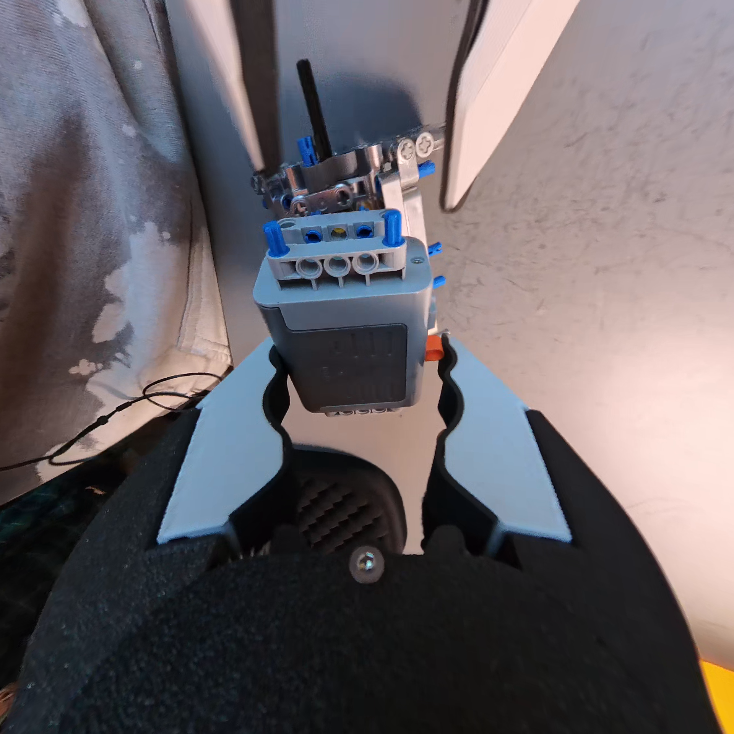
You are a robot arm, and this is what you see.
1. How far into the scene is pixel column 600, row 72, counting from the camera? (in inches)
4.6
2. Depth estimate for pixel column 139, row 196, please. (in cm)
14.6
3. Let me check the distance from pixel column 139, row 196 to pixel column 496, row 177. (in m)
0.167
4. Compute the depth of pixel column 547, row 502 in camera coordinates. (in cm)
6.6
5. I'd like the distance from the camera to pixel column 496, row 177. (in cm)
14.0
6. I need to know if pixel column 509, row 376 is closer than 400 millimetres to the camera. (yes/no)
yes
